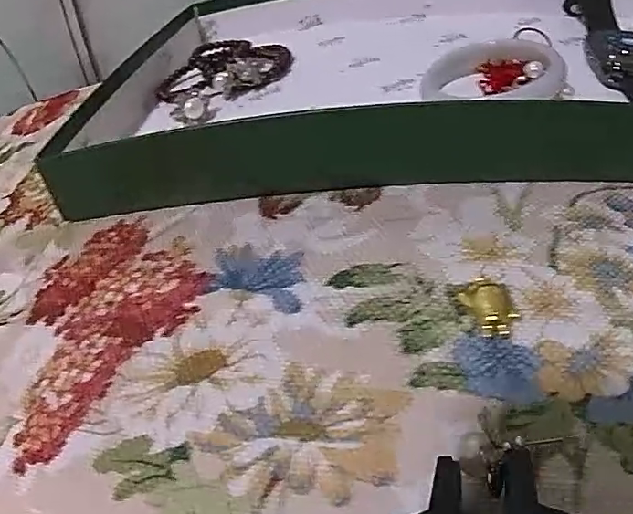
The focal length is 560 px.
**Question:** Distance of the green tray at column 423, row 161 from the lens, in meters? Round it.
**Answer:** The depth is 0.20 m.

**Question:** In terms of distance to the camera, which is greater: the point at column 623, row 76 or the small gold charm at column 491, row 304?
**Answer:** I'd go with the point at column 623, row 76.

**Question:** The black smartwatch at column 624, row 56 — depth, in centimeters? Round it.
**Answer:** Depth: 24 cm.

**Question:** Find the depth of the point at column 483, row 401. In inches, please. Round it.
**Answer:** That's 5 in.

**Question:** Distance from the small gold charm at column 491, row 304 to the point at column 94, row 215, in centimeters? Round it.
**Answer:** Around 18 cm.

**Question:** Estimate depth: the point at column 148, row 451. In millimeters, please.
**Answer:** It's about 146 mm away.

